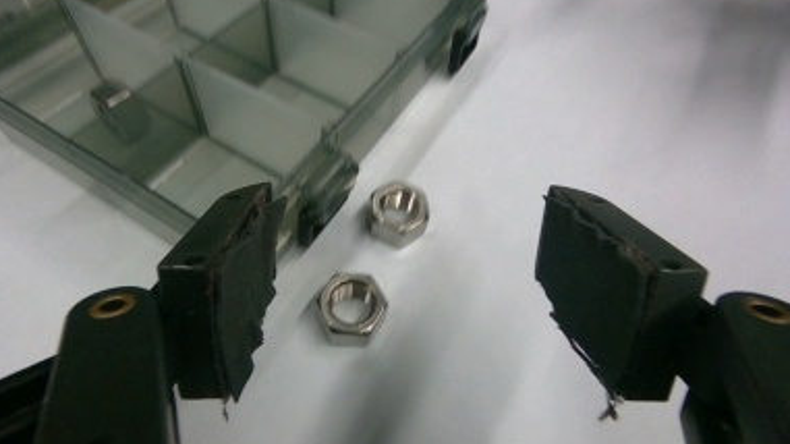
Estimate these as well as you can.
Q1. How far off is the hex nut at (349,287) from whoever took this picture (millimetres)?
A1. Approximately 149 mm

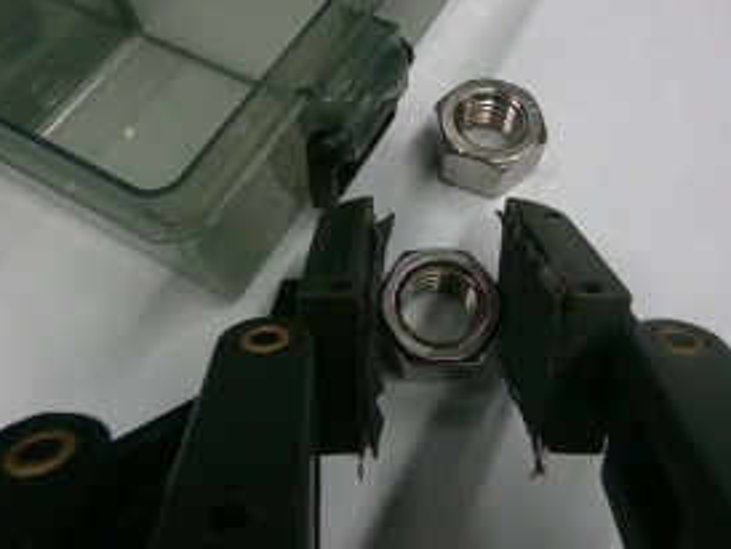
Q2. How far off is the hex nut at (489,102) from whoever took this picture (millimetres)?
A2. Approximately 121 mm

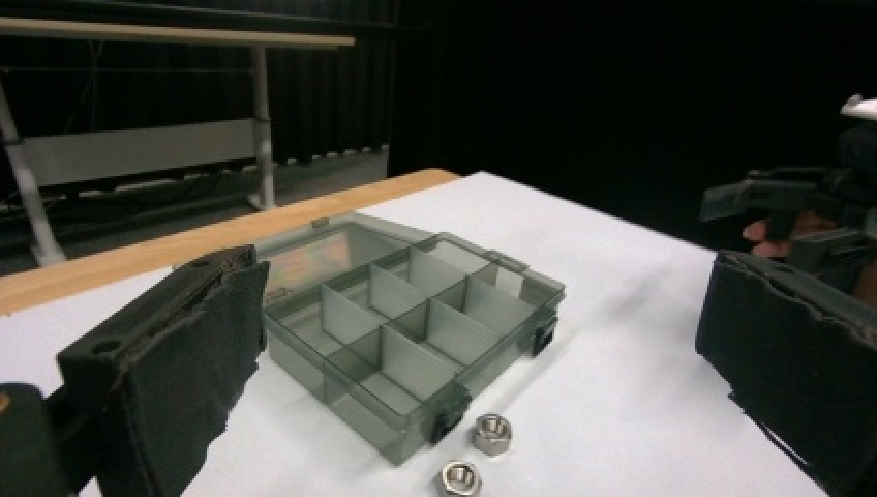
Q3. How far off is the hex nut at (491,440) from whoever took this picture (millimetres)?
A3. Approximately 261 mm

